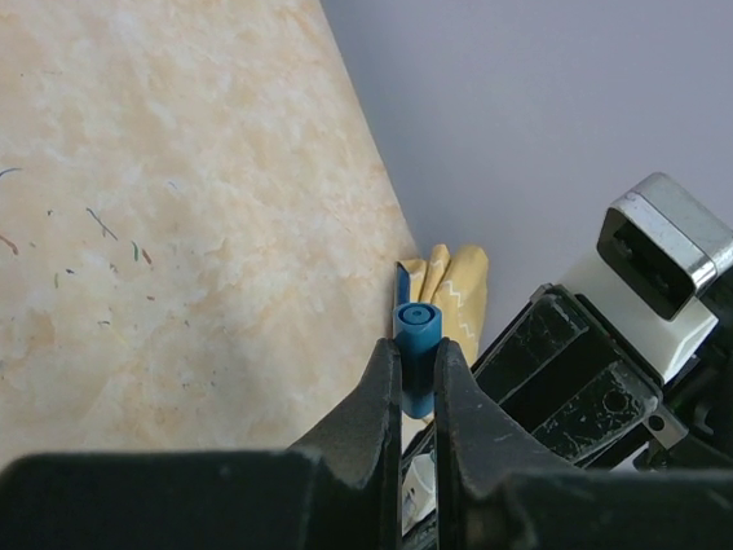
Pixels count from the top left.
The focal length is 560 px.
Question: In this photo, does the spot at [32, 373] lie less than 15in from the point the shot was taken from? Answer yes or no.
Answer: yes

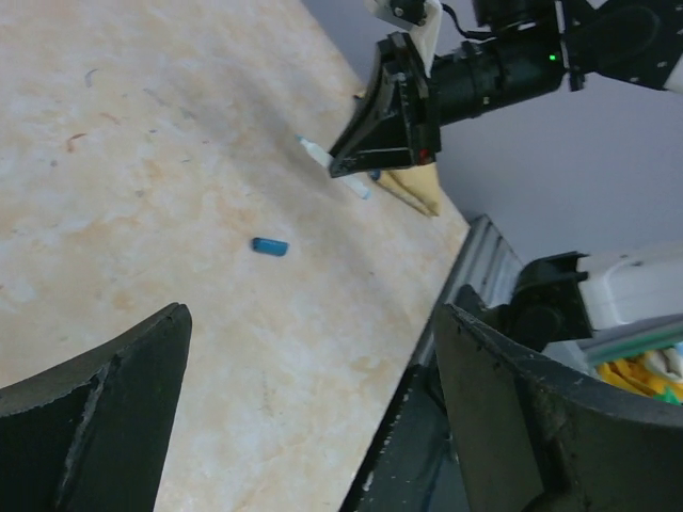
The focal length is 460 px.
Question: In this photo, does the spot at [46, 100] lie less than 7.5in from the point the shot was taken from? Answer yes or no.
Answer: no

